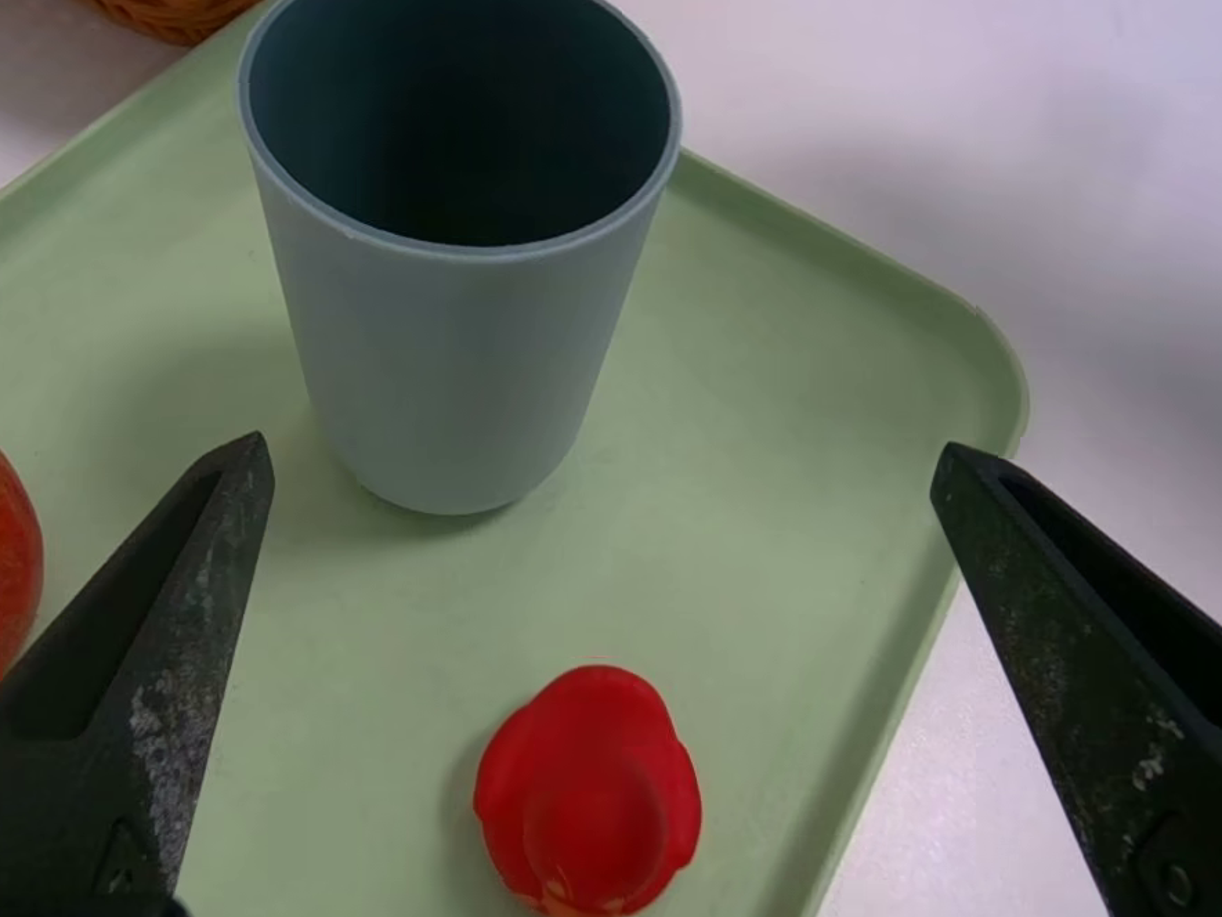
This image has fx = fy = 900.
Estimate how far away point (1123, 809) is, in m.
0.082
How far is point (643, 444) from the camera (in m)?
0.239
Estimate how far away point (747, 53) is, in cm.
32.1
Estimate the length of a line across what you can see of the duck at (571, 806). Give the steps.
True size: about 4.4 cm
Edge pixels: (486, 847), (686, 752)
Size in the image = sqrt((686 - 486)^2 + (847 - 752)^2) = 221 px
